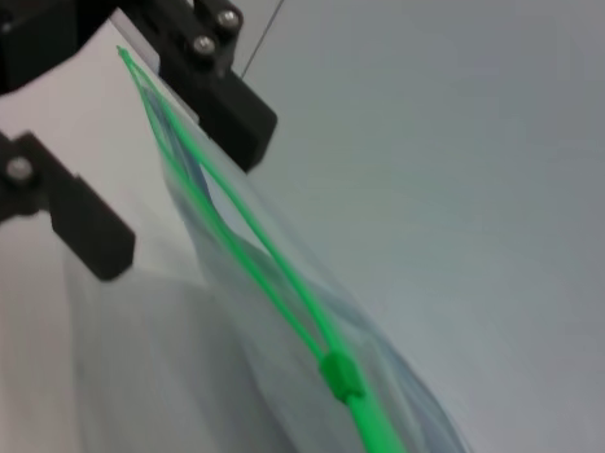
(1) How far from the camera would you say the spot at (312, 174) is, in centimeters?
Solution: The spot at (312, 174) sits about 56.1 cm away.
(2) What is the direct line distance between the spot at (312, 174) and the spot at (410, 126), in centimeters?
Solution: I'd say 8.6 cm.
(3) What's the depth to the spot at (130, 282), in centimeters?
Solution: Roughly 41.9 cm.
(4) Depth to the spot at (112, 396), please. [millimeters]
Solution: 346 mm from the camera.
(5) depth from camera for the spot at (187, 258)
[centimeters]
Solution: It's roughly 46.7 cm from the lens.
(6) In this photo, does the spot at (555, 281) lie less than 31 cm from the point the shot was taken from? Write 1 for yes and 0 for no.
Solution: 0
